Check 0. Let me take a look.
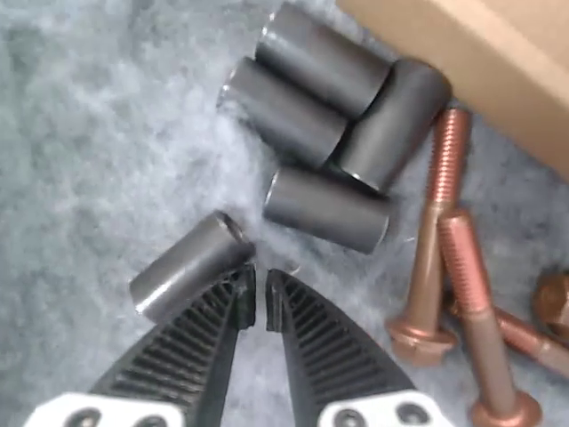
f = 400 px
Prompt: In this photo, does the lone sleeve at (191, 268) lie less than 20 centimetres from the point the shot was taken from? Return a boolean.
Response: true

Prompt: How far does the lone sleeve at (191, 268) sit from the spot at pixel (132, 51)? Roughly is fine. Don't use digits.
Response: seven centimetres

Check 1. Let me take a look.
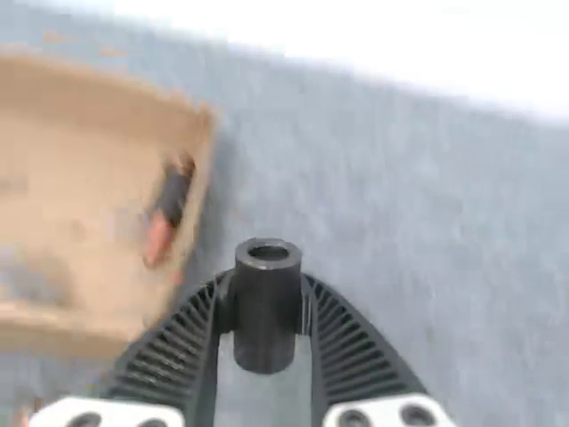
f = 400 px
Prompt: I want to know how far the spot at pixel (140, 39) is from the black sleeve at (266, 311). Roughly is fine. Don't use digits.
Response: forty-one centimetres

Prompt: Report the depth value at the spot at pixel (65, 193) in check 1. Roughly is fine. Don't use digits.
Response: twenty-five centimetres

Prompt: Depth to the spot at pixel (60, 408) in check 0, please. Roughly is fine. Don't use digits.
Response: seven centimetres

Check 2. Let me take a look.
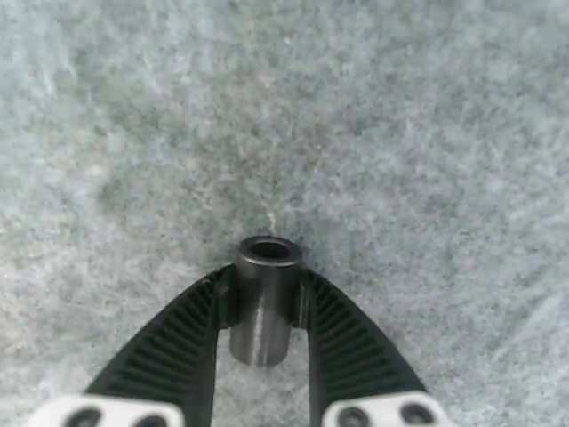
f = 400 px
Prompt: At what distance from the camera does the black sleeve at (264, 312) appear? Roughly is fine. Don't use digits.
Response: eleven centimetres

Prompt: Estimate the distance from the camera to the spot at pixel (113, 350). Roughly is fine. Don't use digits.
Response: fourteen centimetres

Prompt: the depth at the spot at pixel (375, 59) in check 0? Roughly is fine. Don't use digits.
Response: eleven centimetres

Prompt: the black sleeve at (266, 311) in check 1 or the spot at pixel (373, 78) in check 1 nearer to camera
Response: the black sleeve at (266, 311) in check 1

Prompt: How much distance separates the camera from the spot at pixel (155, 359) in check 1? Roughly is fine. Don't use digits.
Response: eight centimetres

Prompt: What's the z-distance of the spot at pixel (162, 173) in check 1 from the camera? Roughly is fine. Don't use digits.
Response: twenty-eight centimetres

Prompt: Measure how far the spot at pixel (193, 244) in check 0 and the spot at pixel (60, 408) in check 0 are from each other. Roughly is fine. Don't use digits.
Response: six centimetres

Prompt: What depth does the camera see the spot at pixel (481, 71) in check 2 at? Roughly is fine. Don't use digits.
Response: eleven centimetres

